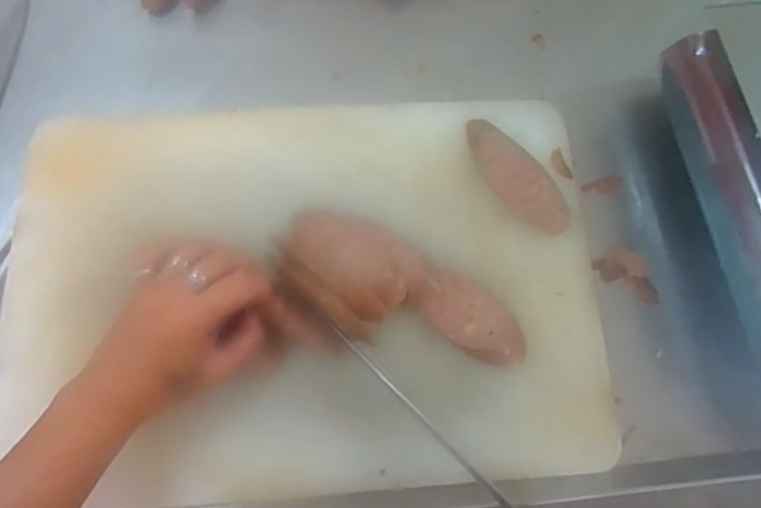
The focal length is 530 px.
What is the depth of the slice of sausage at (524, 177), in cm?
42.4
